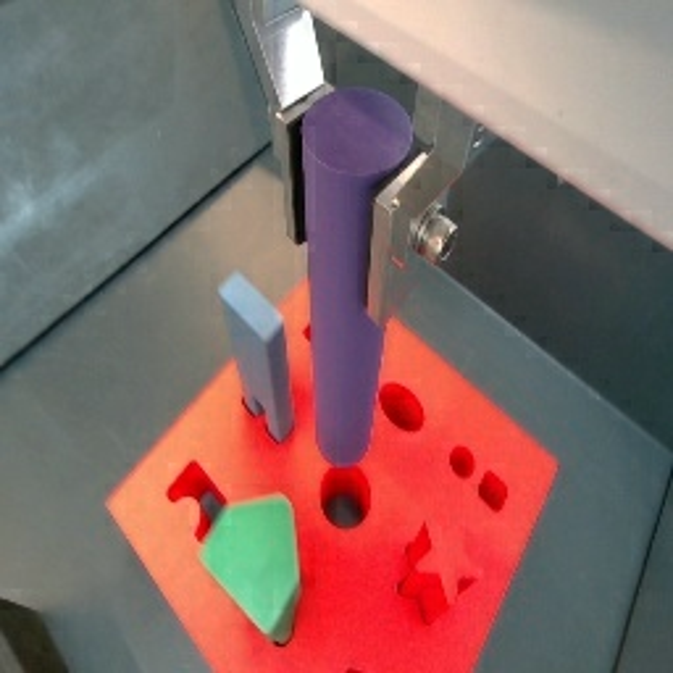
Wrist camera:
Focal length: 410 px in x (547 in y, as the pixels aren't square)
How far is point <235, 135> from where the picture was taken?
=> 19.7 inches
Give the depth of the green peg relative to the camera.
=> 6.7 inches
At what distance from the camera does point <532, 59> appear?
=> 2.5 inches
